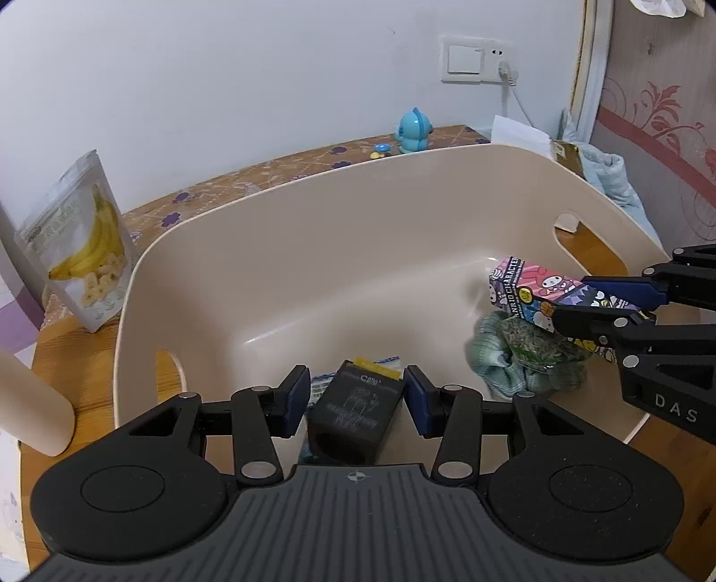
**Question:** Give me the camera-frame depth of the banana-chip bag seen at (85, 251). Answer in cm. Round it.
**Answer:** I'd say 24 cm.

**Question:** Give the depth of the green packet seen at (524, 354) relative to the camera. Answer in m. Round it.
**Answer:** Maybe 0.19 m.

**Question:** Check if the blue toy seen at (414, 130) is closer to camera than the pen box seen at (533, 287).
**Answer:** No.

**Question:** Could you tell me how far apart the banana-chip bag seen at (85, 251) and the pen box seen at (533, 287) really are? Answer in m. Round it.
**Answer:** Close to 0.38 m.

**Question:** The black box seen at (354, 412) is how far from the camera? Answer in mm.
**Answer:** It's 124 mm away.

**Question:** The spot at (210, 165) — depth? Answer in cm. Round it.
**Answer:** That's 45 cm.

